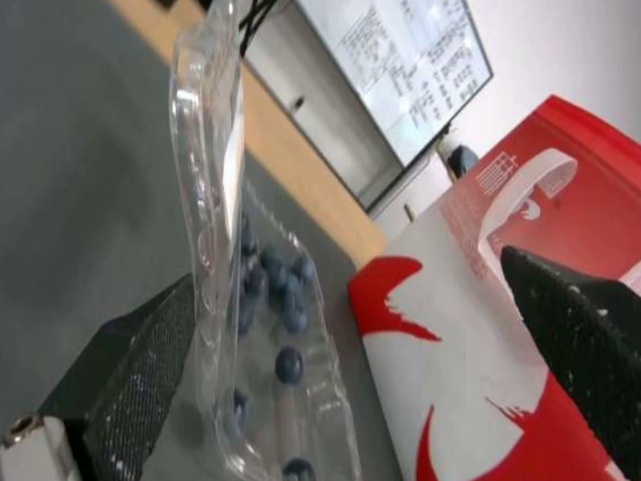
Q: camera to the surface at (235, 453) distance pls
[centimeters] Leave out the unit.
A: 20.0
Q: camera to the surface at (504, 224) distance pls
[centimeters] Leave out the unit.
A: 34.7
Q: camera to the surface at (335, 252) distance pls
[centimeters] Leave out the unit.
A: 52.1
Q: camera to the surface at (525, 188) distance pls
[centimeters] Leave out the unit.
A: 34.5
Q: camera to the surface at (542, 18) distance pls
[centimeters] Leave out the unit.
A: 261.0
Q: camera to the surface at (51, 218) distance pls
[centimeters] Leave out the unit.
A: 17.6
